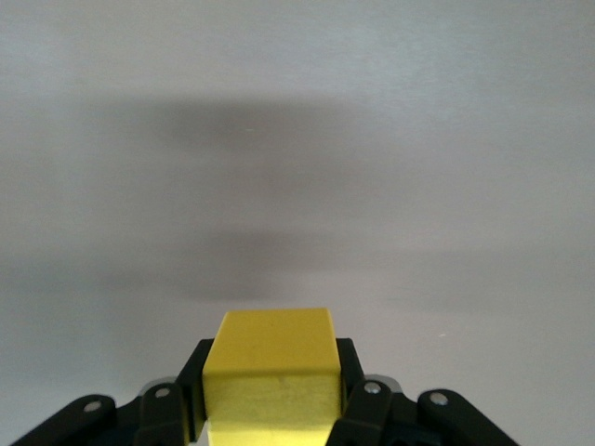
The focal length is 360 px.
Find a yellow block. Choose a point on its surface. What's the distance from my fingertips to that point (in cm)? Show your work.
Where the fingertips would meet: at (276, 355), depth ≈ 16.4 cm
Yellow block: at (271, 372), depth ≈ 12.8 cm
Ahead = object depth - fingertip depth = 12.8 - 16.4 = -3.6 cm
Right of the fingertips ≈ 0.1 cm
Down from the fingertips ≈ -0.7 cm
Distance = √(ahead² + right² + down²) = √((-3.6)² + 0.1² + (-0.7)²) = 3.7 cm
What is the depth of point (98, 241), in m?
0.29
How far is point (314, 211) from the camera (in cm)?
27.0
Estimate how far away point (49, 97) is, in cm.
25.2
